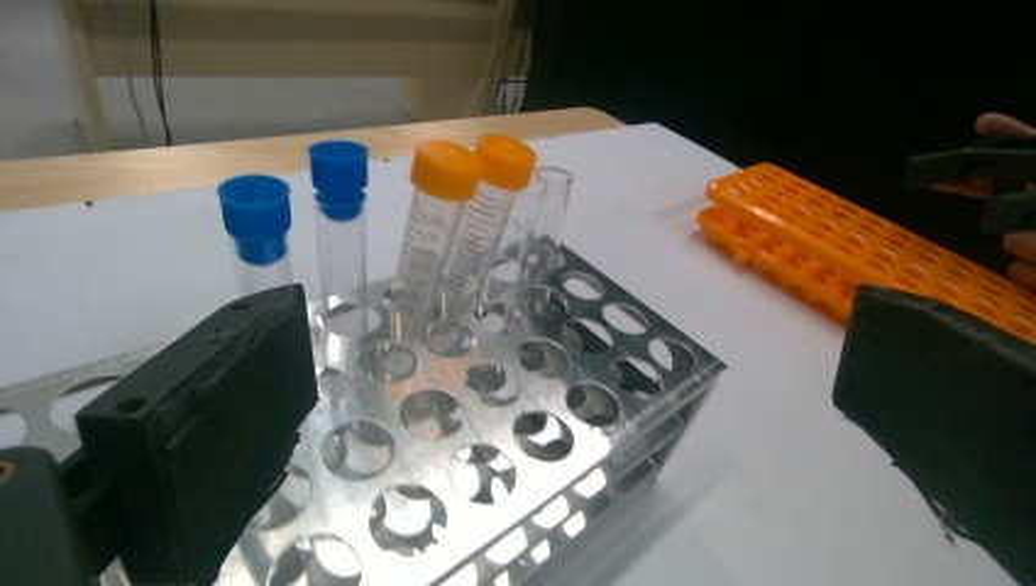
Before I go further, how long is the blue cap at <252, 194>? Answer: Around 2.2 centimeters
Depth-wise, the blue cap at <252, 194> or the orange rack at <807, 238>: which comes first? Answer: The blue cap
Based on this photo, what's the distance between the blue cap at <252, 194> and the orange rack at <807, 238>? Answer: Around 37.7 centimeters
